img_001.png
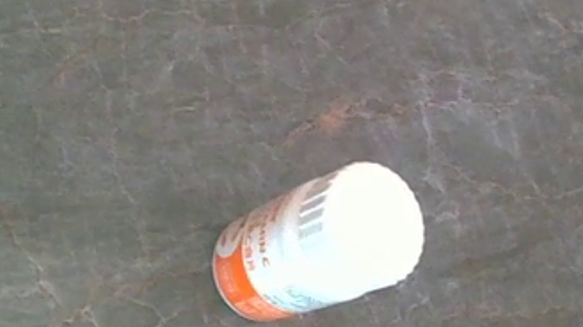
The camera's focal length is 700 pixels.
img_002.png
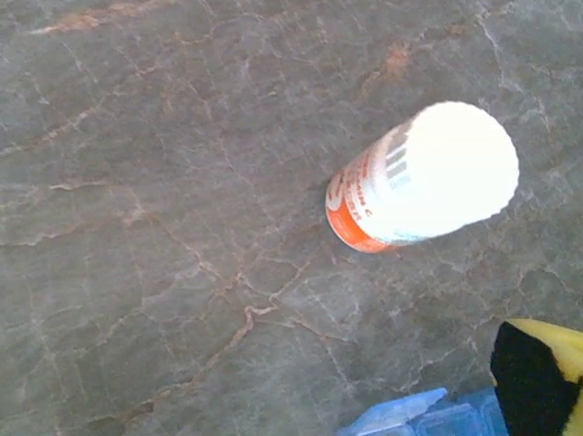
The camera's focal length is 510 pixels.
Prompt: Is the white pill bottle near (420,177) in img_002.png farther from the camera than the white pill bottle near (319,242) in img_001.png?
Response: No

